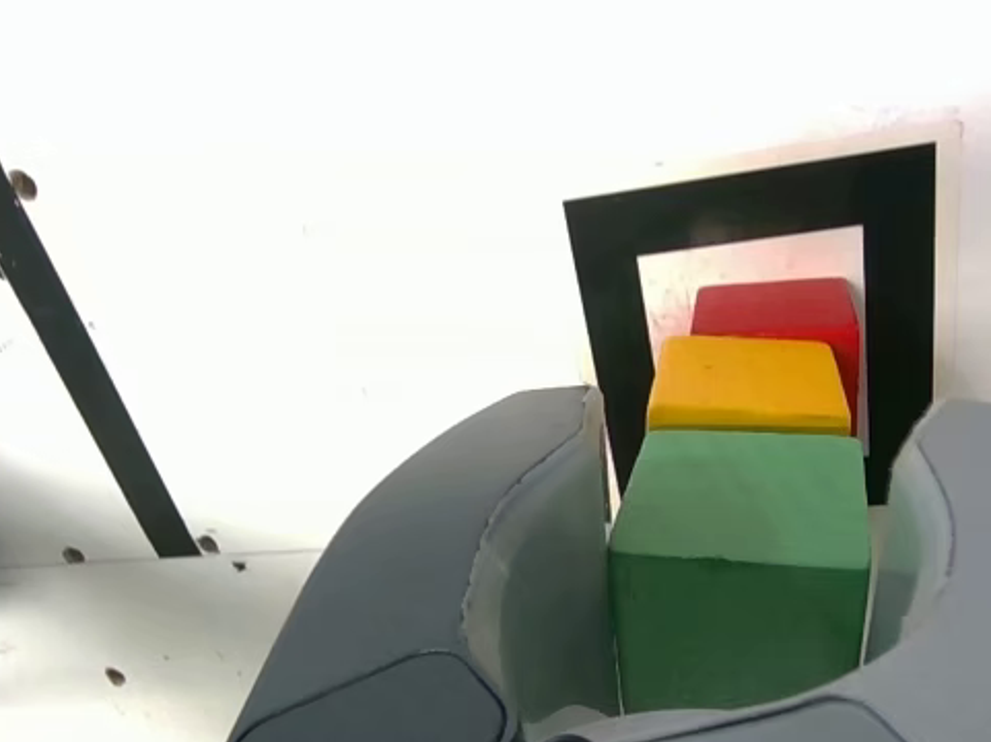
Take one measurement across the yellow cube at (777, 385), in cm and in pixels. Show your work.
Real span ~ 3.8 cm
Edges: (655, 382), (844, 388)
Apparent span = sqrt((844 - 655)**2 + (388 - 382)**2) = 189 px
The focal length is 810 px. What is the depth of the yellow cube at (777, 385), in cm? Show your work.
Depth = focal length * real span / apparent span = 810 * 3.8 / 189 = 16.3 cm
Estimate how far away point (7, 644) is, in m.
0.360
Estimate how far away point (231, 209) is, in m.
0.240
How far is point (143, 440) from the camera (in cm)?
28.9
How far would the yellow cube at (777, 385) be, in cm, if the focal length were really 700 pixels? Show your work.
Depth = focal length * real span / apparent span = 700 * 3.8 / 189 = 14.1 cm
